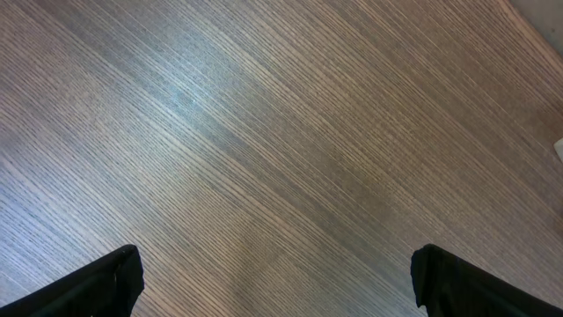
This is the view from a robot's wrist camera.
camera to the surface at (509, 106) distance pls
0.245 metres
I want to know how far the surface at (543, 91) is from the surface at (447, 22).
0.105 metres
The surface at (543, 91) is how far from the camera?
0.248 metres
What is the depth value of the surface at (447, 22)?
0.241 metres
the depth at the surface at (379, 104)?
0.235 metres
distance from the surface at (379, 104) to the surface at (536, 134)?
0.144 metres
What is the depth value of the surface at (146, 292)?
0.218 metres
Give the depth of the surface at (536, 134) relative to the camera.
0.247 metres
